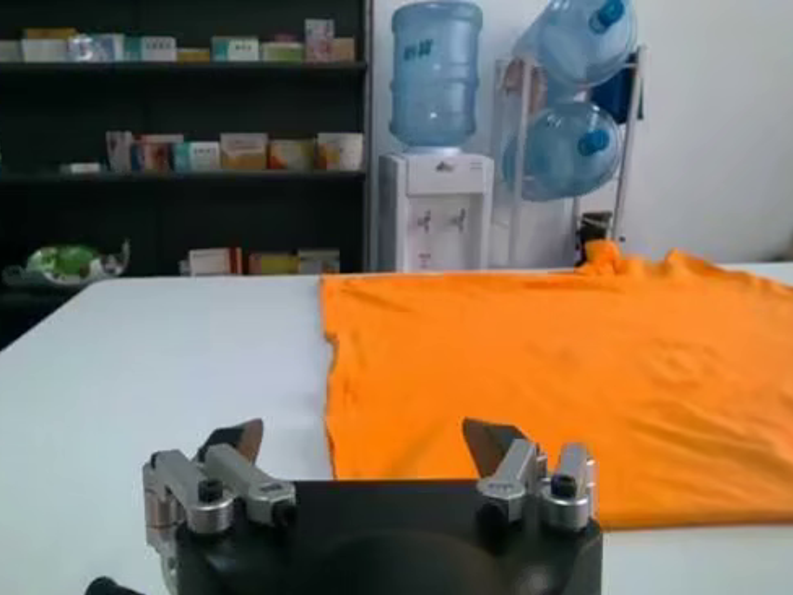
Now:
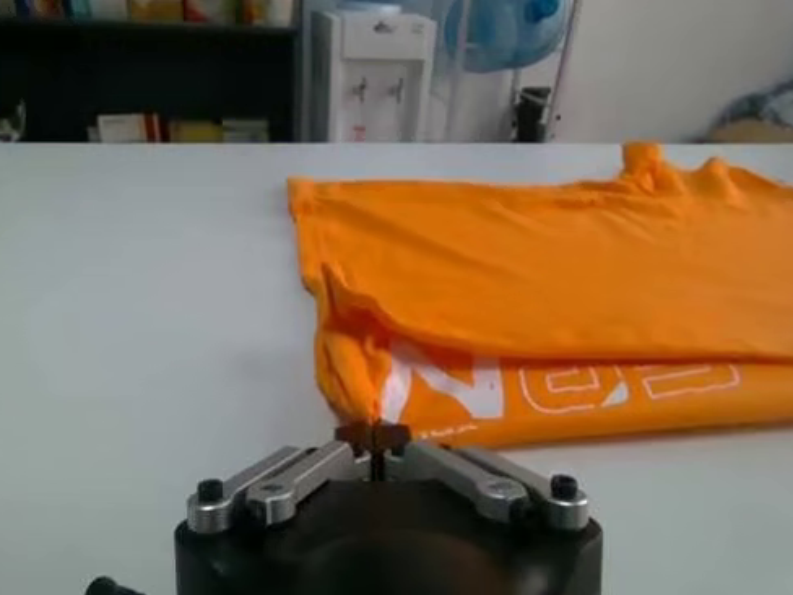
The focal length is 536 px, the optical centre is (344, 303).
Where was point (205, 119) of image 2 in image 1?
[283, 250]
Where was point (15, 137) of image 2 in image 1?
[118, 270]
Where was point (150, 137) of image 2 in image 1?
[233, 268]
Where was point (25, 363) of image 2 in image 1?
[138, 460]
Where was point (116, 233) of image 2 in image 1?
[211, 353]
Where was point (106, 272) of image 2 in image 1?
[203, 386]
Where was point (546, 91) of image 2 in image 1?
[607, 216]
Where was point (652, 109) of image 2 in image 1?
[720, 228]
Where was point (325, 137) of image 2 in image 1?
[392, 265]
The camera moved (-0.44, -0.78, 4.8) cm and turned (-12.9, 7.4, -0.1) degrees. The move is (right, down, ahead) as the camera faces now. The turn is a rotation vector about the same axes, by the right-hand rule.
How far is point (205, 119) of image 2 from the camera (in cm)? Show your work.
Same point in image 1: (283, 250)
Lens distortion: small
With the camera's turn undone = (283, 250) rotated by (12.9, -7.4, 0.1) degrees = (206, 120)
Shift in x = 206 − 205 = 1 px, too small to triangulate
Depth by eye ≈ 174.9 cm
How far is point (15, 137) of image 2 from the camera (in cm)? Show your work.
Same point in image 1: (118, 270)
Lens distortion: small
With the camera's turn undone = (118, 270) rotated by (12.9, -7.4, 0.1) degrees = (19, 138)
Shift in x = 19 − 15 = 4 px, too small to triangulate
Depth by eye ≈ 160.6 cm
